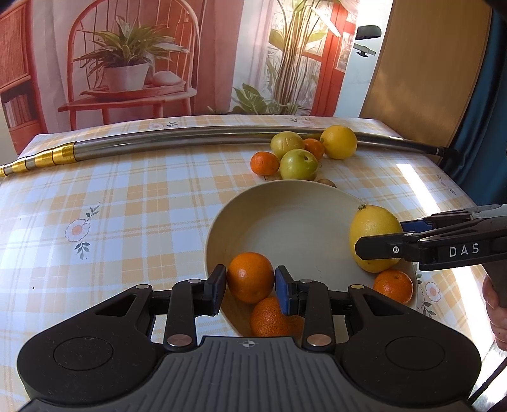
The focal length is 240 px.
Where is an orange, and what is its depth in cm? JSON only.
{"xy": [250, 275], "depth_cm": 14.4}
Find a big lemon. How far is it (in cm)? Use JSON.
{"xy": [338, 140], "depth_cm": 32.8}
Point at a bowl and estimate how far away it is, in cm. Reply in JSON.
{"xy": [296, 223], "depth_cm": 24.0}
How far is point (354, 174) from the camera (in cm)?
34.0
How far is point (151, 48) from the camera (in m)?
0.508
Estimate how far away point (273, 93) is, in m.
0.705
